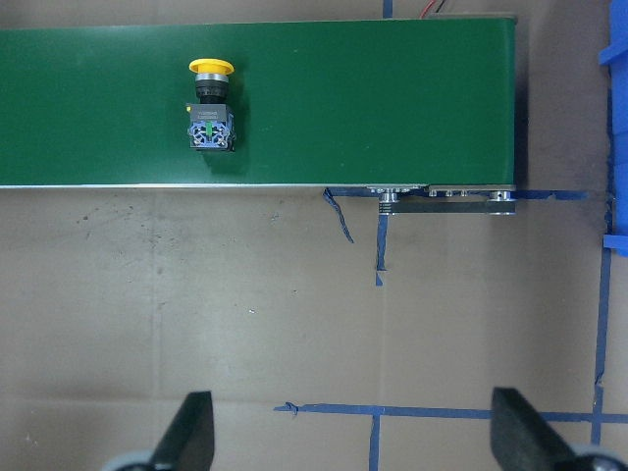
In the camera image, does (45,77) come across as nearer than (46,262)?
Yes

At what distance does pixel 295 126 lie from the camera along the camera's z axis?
0.423 metres

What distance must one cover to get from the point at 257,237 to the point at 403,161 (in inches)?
7.09

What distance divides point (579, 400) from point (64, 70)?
2.043 ft

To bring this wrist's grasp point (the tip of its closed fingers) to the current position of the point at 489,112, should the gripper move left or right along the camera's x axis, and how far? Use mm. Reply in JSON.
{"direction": "right", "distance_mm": 145}

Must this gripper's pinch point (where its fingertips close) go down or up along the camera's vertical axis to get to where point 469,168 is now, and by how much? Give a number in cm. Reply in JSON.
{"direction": "up", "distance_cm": 11.9}

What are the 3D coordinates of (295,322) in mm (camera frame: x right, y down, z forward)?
(-22, 95, 501)

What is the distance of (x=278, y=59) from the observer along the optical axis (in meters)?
0.422

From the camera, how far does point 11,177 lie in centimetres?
43.6

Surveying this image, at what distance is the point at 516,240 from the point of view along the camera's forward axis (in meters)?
0.486

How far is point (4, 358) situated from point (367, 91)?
496mm

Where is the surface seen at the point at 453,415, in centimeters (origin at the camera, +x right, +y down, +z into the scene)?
(15.0, 19.6, 49.5)

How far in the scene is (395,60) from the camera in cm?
41.6

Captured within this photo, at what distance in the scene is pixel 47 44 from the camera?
43.0 centimetres

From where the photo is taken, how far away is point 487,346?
19.36 inches

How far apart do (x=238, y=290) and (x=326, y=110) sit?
0.709ft

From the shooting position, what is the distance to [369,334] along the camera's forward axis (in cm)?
49.7

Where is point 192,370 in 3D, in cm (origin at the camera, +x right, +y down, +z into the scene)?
(-13.7, 15.0, 50.8)

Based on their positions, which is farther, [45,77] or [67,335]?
[67,335]

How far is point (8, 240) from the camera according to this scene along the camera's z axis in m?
0.512

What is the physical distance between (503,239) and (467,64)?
0.614 ft

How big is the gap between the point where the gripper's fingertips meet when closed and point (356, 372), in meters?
0.353

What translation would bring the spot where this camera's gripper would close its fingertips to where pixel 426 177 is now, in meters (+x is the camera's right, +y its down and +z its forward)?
(0.089, -0.111, 0.257)

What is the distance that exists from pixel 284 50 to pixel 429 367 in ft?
1.171
